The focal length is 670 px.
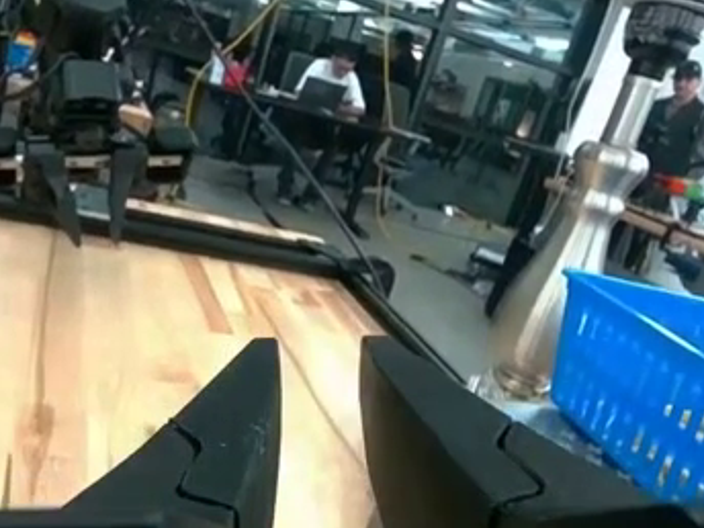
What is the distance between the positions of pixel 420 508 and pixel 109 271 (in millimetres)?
608

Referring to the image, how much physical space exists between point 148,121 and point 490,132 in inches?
188.76

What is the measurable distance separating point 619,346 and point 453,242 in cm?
482.4

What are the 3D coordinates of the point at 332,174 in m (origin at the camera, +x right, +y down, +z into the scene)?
(-0.155, -0.642, 4.846)

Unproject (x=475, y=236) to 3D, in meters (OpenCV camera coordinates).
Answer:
(0.899, -0.207, 5.131)

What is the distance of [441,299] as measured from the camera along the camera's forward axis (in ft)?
12.663

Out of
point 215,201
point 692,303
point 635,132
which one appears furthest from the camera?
point 215,201

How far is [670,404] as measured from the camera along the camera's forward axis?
24.4cm

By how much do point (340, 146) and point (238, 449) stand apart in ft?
15.736

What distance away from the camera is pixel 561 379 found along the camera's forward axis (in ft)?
0.977

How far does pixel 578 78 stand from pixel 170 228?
4867 millimetres

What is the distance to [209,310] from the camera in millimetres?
628

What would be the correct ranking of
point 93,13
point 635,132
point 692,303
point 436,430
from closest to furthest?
point 436,430, point 692,303, point 635,132, point 93,13

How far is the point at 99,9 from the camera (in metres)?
0.507

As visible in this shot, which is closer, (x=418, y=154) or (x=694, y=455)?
(x=694, y=455)

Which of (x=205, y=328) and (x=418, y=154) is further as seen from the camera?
(x=418, y=154)

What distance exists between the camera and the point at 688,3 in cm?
37.7

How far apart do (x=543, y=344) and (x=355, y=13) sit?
14.997 ft

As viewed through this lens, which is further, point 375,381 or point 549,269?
point 549,269

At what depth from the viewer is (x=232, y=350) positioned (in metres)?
0.563

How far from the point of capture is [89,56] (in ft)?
1.777

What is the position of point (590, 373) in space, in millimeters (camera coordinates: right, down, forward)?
(94, 44, 281)

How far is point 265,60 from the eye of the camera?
455.0cm
